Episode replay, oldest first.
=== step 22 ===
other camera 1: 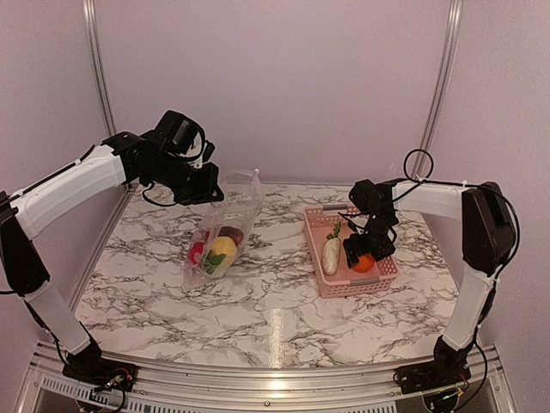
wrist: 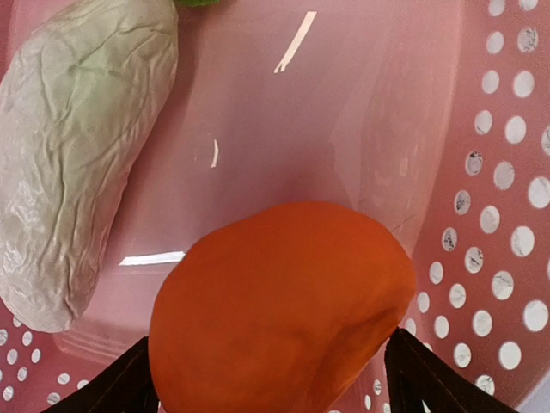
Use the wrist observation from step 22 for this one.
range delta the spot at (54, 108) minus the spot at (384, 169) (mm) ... -56
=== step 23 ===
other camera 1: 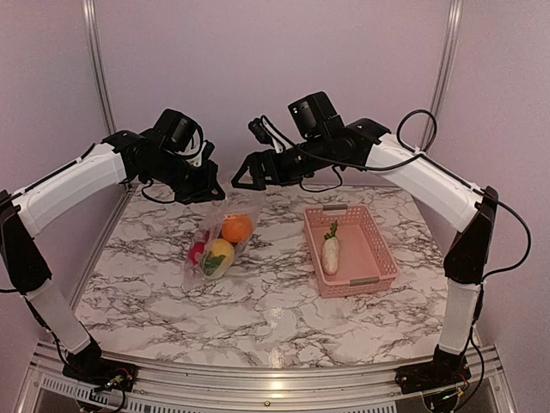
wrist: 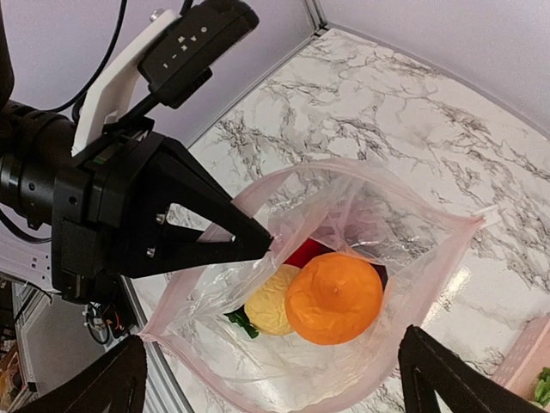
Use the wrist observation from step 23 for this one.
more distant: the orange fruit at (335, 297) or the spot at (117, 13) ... spot at (117, 13)
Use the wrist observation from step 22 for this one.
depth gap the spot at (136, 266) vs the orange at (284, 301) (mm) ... 53
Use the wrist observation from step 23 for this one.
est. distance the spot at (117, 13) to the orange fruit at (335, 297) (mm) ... 556
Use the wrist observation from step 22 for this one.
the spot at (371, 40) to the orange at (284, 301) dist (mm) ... 91
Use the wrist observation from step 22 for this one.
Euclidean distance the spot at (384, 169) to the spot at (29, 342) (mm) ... 200
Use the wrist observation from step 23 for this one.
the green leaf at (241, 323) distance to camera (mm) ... 279
